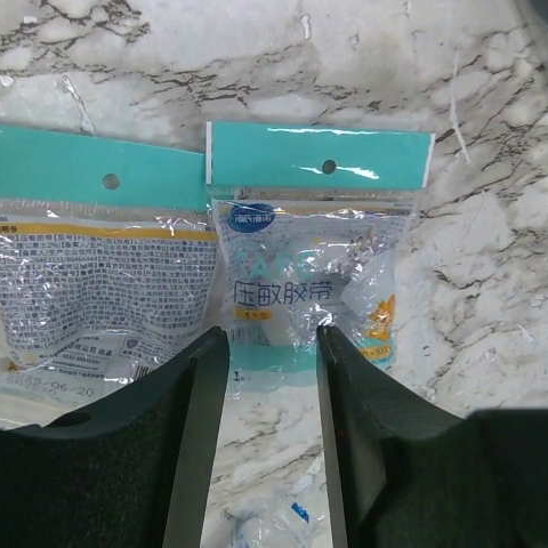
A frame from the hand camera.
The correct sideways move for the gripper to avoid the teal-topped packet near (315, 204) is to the left.
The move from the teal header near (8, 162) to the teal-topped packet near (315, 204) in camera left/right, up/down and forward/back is 8.3 centimetres right, 0.6 centimetres down and 3.4 centimetres forward.
